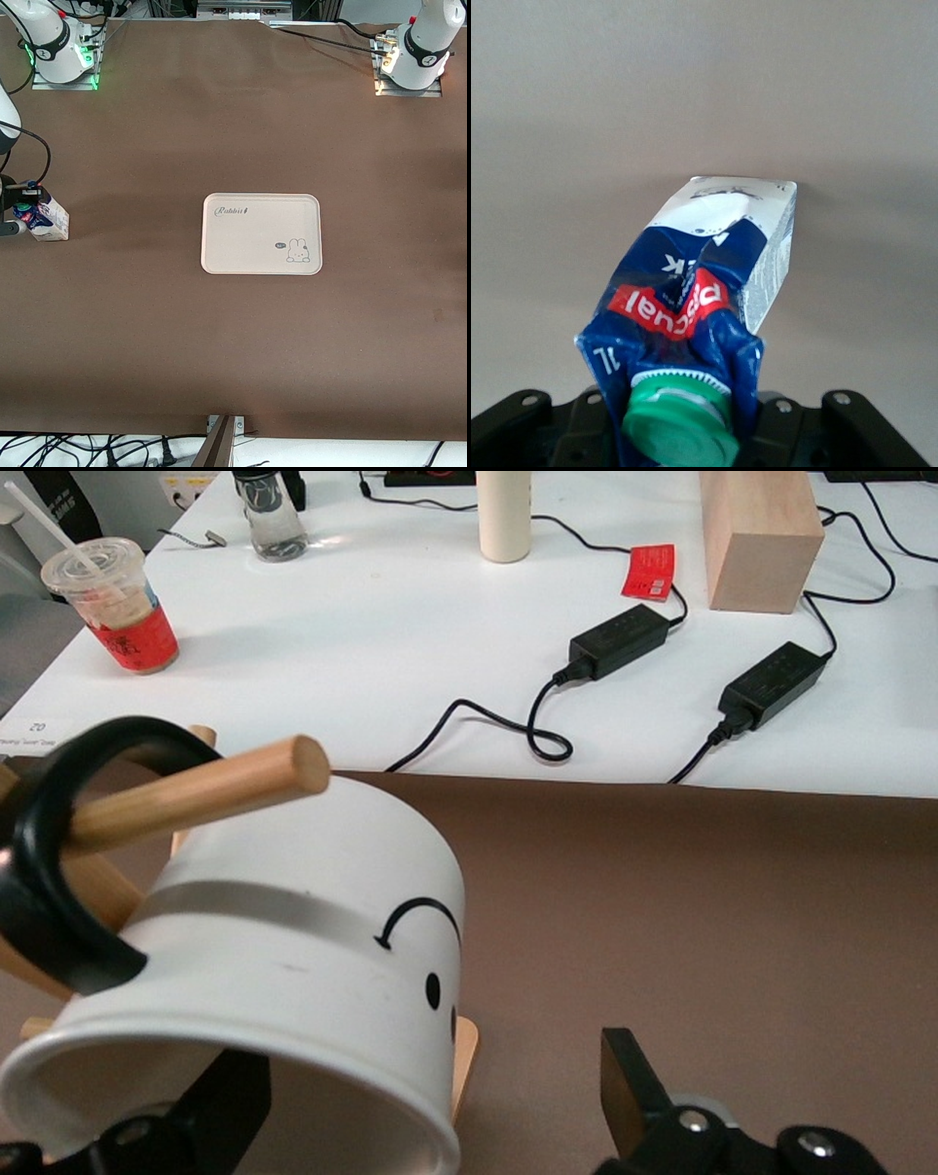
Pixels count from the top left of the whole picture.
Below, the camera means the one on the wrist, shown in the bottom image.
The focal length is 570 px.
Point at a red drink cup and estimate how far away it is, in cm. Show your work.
Pixel: (126, 610)
Edges: (90, 629), (145, 577)
Size in the image = √((145 − 90)² + (629 − 577)²) = 76 px
True size ≈ 8.1 cm
Depth = focal length × true size / size in the image = 570 × 8.1 / 76 = 60.8 cm
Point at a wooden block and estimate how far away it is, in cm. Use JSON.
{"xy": [758, 537], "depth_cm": 60.4}
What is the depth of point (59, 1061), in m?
0.115
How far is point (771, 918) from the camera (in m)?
0.424
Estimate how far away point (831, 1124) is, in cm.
34.3
